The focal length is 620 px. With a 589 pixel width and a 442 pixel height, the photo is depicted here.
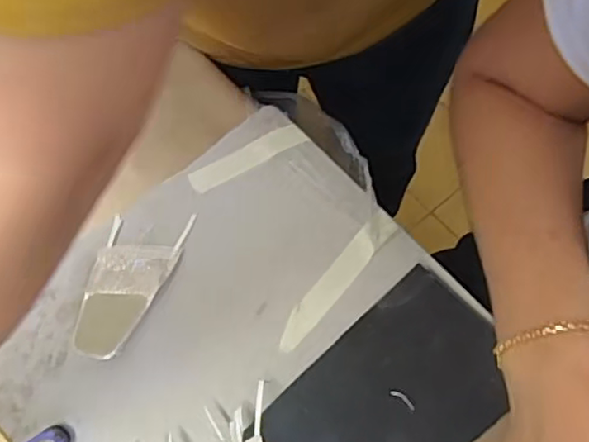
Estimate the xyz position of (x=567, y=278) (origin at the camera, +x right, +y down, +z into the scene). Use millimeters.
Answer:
(131, 28, 302)

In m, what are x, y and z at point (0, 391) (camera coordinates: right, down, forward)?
(-0.208, 0.120, 0.427)

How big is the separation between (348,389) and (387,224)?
0.131 metres

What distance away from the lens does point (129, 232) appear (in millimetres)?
473

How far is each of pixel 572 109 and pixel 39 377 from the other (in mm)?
384

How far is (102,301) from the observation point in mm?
442

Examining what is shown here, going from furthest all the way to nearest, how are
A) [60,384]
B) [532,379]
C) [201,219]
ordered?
[201,219] > [60,384] > [532,379]

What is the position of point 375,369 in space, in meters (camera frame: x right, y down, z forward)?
(0.052, 0.097, 0.399)

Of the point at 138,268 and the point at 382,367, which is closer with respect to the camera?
the point at 382,367

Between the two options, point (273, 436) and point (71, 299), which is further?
point (71, 299)

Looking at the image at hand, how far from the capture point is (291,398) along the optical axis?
39.8 centimetres

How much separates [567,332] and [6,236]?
0.806ft

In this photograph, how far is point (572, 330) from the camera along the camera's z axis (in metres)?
0.280

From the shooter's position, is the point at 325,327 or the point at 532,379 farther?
the point at 325,327

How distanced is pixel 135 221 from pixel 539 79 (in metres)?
0.295

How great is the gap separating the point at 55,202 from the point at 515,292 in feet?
0.719

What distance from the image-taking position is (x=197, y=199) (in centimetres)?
48.3

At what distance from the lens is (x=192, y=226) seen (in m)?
0.474

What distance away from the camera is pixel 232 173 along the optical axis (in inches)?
19.30

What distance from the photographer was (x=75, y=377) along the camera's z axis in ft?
1.415

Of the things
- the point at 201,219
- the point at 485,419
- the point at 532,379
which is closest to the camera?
the point at 532,379

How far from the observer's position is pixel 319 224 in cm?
47.1

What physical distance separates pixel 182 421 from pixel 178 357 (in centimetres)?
4.5
